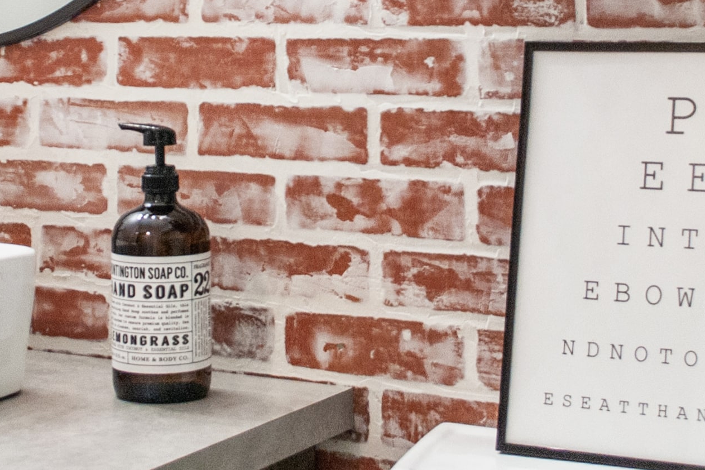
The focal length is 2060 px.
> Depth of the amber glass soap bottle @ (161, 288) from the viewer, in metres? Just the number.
1.702
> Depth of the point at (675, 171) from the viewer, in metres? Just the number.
1.655
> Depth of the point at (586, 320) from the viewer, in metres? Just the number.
1.673
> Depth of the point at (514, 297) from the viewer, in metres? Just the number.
1.702
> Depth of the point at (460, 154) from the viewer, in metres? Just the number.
1.761
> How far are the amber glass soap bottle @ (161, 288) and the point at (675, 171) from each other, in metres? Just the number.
0.430
